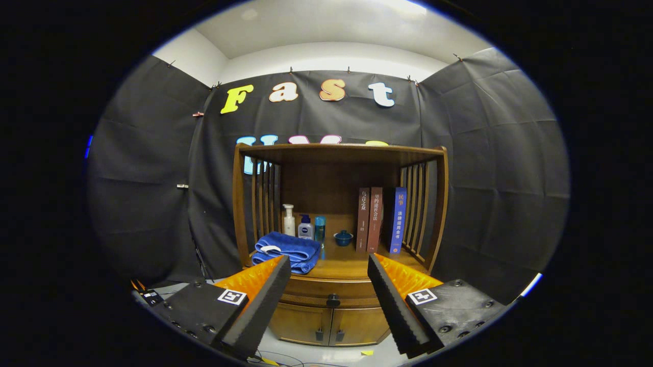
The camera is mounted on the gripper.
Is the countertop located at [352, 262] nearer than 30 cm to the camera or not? No
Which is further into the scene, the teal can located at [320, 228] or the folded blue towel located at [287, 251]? The teal can
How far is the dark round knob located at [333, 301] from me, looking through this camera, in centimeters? 35.5 cm
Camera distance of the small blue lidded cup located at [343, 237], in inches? 23.7 in
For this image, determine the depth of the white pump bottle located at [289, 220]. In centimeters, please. 59.8 cm
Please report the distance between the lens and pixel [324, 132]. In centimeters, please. 112.0 cm
